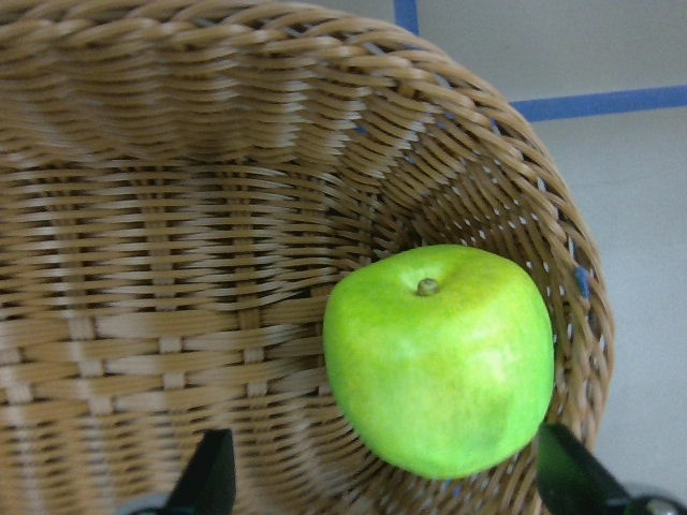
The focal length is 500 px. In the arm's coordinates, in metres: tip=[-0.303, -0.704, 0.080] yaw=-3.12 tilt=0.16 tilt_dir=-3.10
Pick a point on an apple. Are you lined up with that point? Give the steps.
Apple: at (441, 358)
Going straight down, the gripper lands at: (382, 437)
Offset right in the picture: about 0.017 m
Offset up in the picture: about 0.028 m
Picture right, in the arm's axes = (cos(yaw), sin(yaw)) = (cos(-3.12), sin(-3.12)) = (-1.000, -0.022)
Picture up, in the arm's axes = (-sin(yaw), cos(yaw)) = (0.022, -1.000)
Move = offset right * picture right + offset up * picture up = 0.017 * (-1.000, -0.022) + 0.028 * (0.022, -1.000) = (-0.016, -0.028) m
New position = tip + move = (-0.303, -0.704) + (-0.016, -0.028) = (-0.319, -0.732) m
Length of the move = sqrt((-0.016)^2 + (-0.028)^2) = 0.032 m
Lined up (within 0.02 m)? 0.032 >= 0.02, so no
